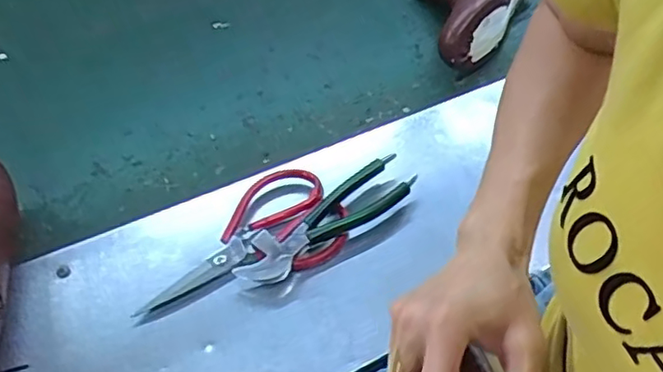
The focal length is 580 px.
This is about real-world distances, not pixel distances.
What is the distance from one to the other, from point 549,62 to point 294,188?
0.954 feet

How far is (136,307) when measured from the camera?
20.35 inches

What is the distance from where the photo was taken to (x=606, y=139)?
0.220 m

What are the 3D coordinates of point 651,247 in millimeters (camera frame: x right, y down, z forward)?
(111, 21, 192)

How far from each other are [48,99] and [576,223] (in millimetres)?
715

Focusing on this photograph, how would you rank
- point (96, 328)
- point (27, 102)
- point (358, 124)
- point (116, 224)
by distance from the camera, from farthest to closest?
point (27, 102), point (358, 124), point (116, 224), point (96, 328)

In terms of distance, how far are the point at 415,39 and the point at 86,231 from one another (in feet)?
1.540

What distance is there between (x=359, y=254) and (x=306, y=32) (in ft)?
1.325

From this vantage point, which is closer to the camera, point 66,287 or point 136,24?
point 66,287

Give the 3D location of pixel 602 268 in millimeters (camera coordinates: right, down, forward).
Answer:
(101, 31, 208)

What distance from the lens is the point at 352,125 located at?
27.22 inches

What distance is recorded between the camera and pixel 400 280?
1.777 feet

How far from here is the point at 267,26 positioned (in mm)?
805

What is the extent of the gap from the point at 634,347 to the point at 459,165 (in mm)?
433

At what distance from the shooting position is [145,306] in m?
0.517

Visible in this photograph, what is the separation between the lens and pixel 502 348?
0.309 metres

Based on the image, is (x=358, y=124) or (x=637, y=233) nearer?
(x=637, y=233)

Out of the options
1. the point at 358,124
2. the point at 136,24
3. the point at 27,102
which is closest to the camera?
the point at 358,124

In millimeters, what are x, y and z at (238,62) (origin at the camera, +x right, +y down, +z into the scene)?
(-114, -155, 747)

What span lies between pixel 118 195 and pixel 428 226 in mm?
322

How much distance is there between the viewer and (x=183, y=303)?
1.719 ft

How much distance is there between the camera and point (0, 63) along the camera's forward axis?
752mm

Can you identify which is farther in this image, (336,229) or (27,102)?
(27,102)
